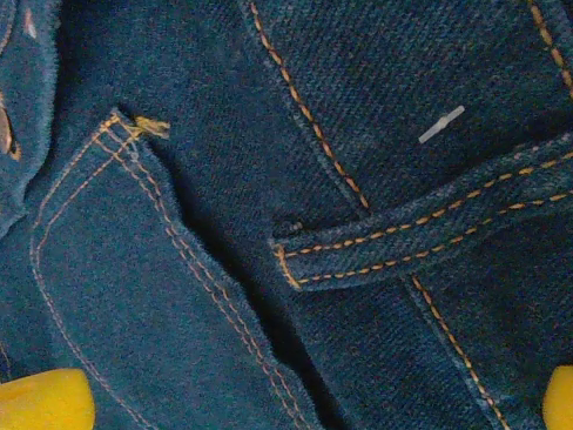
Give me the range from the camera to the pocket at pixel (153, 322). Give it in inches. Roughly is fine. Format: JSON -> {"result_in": 7}
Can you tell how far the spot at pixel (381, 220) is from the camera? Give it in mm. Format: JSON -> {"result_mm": 95}
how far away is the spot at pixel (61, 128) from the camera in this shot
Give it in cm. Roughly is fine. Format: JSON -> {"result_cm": 16}
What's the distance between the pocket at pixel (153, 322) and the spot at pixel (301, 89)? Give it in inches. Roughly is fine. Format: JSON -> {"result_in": 4}
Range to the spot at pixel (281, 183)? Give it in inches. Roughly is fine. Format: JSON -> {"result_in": 4}
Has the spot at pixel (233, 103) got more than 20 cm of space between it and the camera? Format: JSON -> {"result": false}
